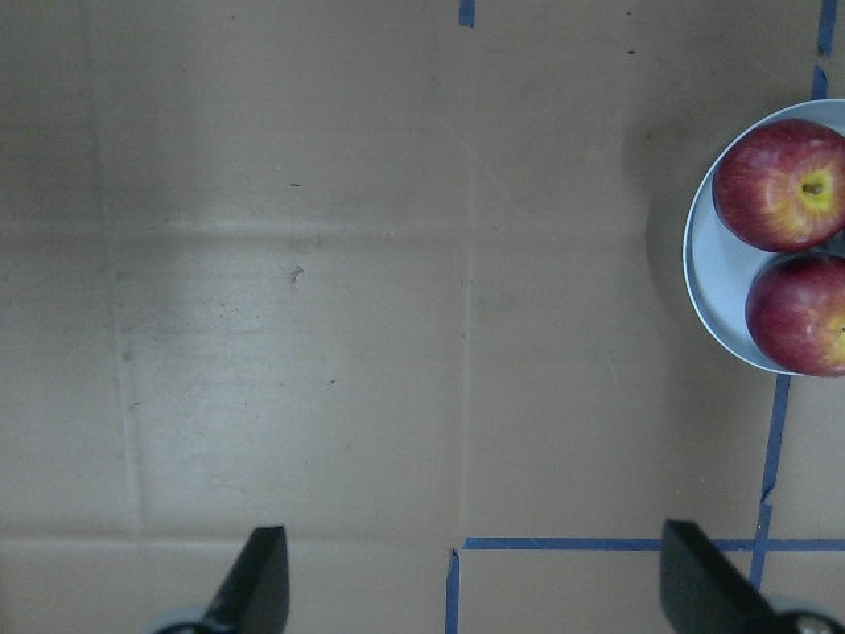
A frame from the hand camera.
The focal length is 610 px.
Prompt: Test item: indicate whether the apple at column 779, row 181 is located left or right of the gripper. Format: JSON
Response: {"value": "right"}

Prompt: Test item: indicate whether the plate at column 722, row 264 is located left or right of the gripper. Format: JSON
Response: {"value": "right"}

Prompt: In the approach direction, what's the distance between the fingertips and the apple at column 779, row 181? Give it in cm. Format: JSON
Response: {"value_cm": 19.5}

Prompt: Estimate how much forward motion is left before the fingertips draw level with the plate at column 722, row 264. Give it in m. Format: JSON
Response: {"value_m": 0.260}

